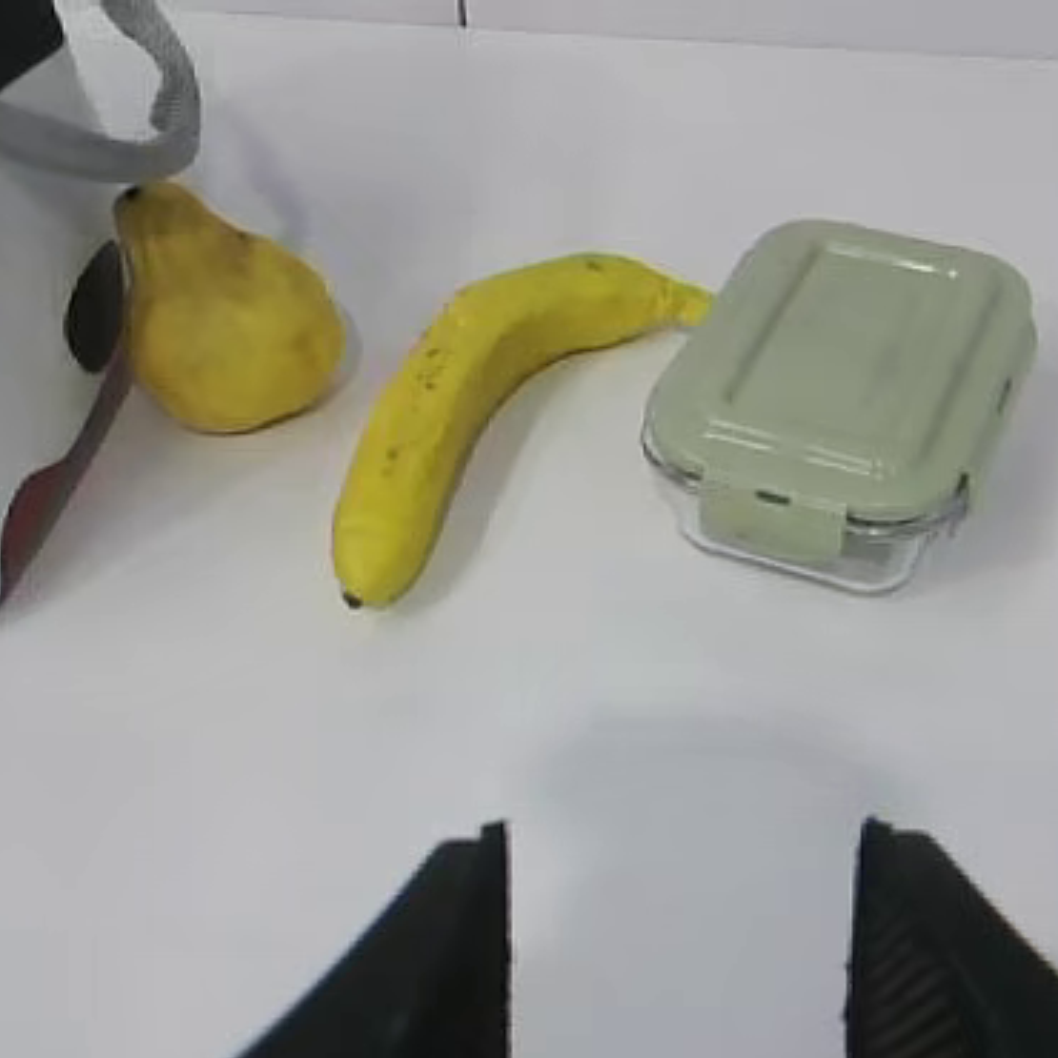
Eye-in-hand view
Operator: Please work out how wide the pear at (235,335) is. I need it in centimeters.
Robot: About 7 cm
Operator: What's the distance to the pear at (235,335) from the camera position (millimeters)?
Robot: About 475 mm
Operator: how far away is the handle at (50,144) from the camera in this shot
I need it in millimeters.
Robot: About 405 mm
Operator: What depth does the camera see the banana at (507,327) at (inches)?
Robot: About 20 in
